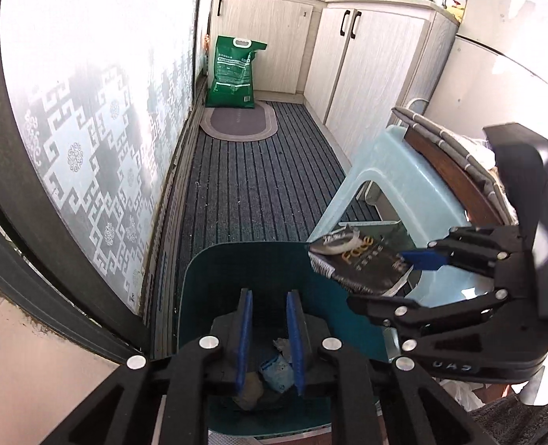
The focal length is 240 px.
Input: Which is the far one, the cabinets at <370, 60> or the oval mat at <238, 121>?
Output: The oval mat, it's more distant.
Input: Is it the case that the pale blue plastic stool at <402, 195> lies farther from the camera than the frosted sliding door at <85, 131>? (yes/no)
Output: Yes.
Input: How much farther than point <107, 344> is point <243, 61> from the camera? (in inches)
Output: Something like 35.5 in.
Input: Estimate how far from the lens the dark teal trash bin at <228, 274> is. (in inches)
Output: Close to 12.7 in.
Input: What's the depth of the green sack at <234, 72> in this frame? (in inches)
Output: Somewhere near 43.0 in.
